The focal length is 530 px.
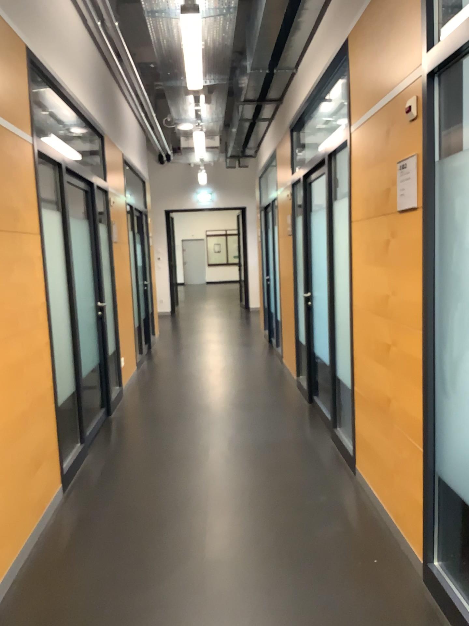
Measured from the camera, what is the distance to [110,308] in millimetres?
4996

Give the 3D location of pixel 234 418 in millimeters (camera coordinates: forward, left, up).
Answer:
(4477, 8, -910)

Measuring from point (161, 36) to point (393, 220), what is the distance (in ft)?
10.2

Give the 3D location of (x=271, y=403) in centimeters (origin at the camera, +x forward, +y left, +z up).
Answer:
(486, -33, -85)

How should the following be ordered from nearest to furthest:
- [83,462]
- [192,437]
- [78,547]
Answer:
[78,547], [83,462], [192,437]

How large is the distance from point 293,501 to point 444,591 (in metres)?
1.02

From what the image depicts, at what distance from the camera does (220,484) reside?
127 inches

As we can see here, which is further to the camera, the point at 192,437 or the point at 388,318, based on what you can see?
the point at 192,437

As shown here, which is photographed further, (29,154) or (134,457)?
(134,457)

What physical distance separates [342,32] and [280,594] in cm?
309

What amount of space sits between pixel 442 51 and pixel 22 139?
6.40ft

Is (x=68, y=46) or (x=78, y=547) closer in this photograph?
(x=78, y=547)

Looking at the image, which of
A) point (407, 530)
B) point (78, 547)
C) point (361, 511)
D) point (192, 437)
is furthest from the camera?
point (192, 437)

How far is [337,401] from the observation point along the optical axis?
4.19 metres

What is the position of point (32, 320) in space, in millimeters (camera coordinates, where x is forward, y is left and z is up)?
(2688, 1042, -47)

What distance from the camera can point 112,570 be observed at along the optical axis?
2400 mm

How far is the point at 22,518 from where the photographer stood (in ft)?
8.18

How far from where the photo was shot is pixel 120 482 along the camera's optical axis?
3.33m

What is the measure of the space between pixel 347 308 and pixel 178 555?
174 cm

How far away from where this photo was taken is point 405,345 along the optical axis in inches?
90.2

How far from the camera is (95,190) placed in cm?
460

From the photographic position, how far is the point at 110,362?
16.2 ft

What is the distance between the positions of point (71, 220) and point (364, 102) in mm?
2277
